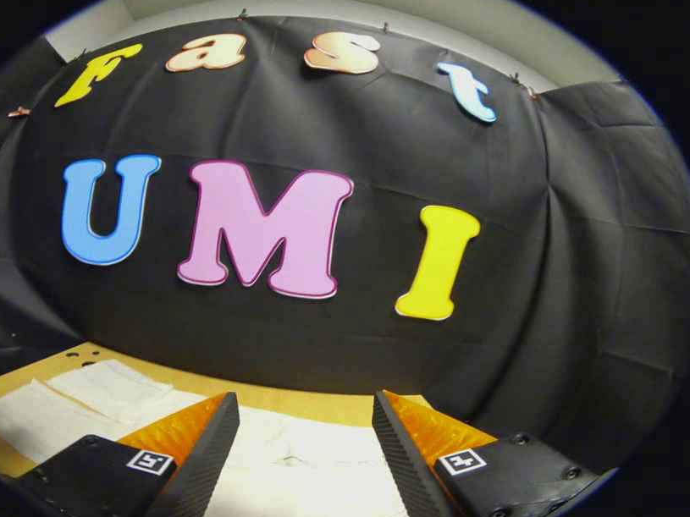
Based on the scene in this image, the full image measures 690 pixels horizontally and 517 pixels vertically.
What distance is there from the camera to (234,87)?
0.463 metres

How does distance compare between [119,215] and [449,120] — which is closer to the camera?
[119,215]

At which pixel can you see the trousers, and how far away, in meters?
(304, 482), 0.288 meters

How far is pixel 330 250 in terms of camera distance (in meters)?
0.552

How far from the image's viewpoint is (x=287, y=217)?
0.522 m

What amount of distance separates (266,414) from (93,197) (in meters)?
0.708

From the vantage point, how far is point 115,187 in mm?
429

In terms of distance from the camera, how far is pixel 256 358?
0.580 metres

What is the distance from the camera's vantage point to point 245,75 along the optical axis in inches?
18.25

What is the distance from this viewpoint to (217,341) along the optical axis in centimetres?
55.3

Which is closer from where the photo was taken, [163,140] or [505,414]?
[163,140]

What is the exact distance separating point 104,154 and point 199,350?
60.9 centimetres

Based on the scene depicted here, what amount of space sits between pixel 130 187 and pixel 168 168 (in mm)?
102

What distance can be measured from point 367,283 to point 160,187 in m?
0.511

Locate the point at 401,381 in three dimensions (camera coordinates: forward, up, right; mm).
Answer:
(672, -380, 169)

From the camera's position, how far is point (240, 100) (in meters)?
0.472

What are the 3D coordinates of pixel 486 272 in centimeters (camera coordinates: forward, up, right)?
(64.8, -3.3, 37.6)
